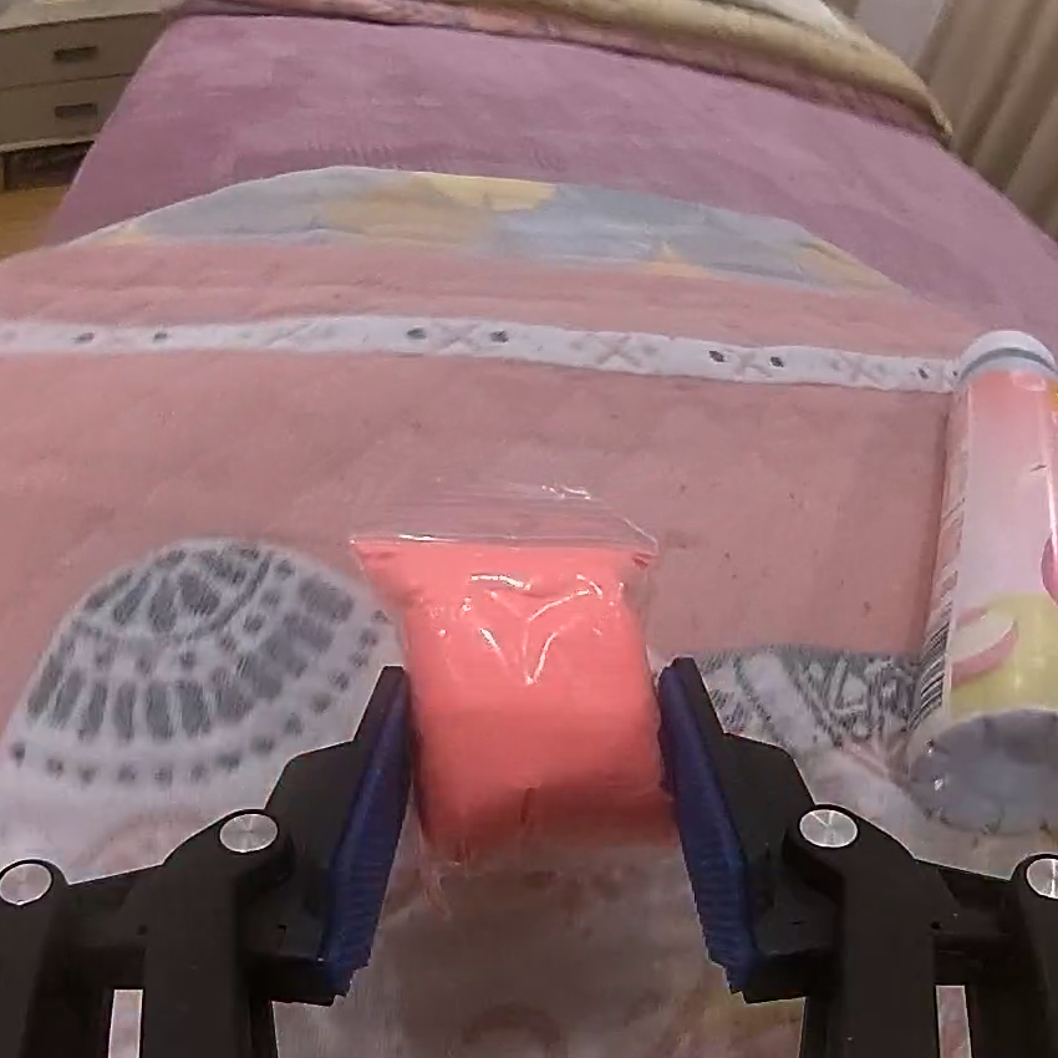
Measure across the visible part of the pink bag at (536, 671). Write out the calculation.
Actual size ≈ 3.7 cm
Endpoints: (410, 686), (649, 659)
Size in pixels = √((649 − 410)² + (686 − 659)²) = 241 px
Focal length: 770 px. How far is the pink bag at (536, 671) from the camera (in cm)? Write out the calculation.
Depth = focal length × actual size ÷ size in pixels = 770 × 3.7 ÷ 241 = 11.8 cm
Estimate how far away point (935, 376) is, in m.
0.268
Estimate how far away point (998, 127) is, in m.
1.890
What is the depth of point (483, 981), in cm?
11.1
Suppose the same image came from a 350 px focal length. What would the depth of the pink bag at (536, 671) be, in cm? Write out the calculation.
Depth = focal length × actual size ÷ size in pixels = 350 × 3.7 ÷ 241 = 5.4 cm
